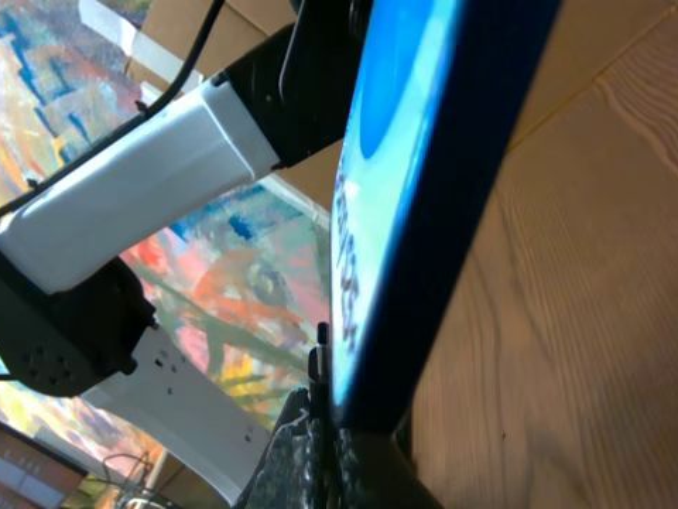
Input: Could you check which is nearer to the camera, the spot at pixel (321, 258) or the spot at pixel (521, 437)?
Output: The spot at pixel (521, 437).
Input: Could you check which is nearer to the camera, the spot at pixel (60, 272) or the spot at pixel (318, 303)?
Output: The spot at pixel (60, 272).
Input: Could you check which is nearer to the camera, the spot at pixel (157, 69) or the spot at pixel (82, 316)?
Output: The spot at pixel (82, 316).
